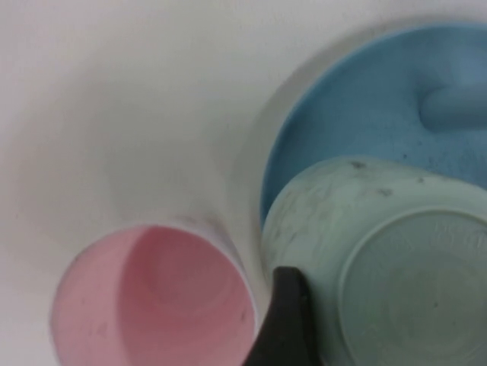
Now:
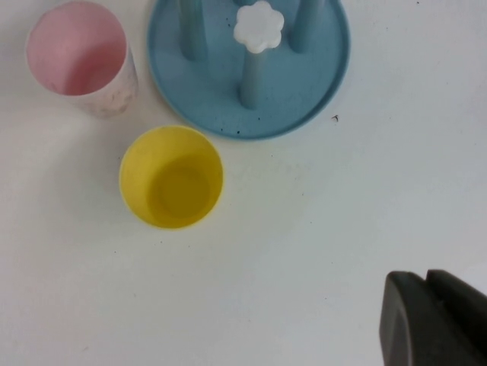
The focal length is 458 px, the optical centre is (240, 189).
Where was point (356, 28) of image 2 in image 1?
out of view
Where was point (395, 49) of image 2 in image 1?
out of view
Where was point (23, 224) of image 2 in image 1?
out of view
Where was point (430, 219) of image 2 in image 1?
out of view
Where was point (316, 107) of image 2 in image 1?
out of view
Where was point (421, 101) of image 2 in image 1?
out of view
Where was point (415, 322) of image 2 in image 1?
on the gripper
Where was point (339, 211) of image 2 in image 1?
out of view
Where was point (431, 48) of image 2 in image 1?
out of view
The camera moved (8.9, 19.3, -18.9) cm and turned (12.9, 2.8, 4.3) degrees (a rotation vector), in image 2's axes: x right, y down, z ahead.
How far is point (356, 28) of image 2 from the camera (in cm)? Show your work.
In image 1: out of view, so can't triangulate
Estimated depth ≈ 46.1 cm
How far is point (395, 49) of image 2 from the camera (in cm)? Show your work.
In image 1: out of view, so can't triangulate
Estimated depth ≈ 45.7 cm
